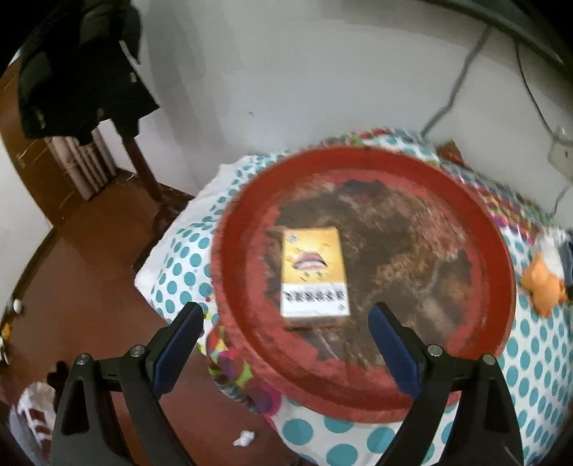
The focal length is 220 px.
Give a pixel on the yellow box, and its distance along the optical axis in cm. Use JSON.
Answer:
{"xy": [312, 272], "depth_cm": 17.7}

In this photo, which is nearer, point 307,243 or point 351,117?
point 307,243

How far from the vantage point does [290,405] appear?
13.9 cm

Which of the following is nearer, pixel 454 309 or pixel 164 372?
pixel 164 372

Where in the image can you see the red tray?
(501, 272)

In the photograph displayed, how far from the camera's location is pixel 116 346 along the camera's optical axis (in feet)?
2.48

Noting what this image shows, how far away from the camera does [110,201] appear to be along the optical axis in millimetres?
1523

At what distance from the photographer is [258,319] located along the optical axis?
0.19 meters

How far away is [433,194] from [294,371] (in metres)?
0.29

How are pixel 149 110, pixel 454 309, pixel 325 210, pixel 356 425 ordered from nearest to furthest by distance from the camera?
pixel 356 425, pixel 454 309, pixel 325 210, pixel 149 110

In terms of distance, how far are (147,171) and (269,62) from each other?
0.66 meters

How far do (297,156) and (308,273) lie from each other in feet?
0.59

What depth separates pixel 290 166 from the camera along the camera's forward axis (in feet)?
0.94

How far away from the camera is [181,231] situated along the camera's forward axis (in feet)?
1.43

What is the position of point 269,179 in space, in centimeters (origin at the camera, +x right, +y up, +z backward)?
(-2.0, 8.2, -27.3)

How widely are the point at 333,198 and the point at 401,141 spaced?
7.46 inches

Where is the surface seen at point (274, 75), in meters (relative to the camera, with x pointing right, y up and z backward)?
(-0.027, 0.406, -0.421)

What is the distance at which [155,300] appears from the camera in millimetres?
366

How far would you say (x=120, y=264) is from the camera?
3.466 feet
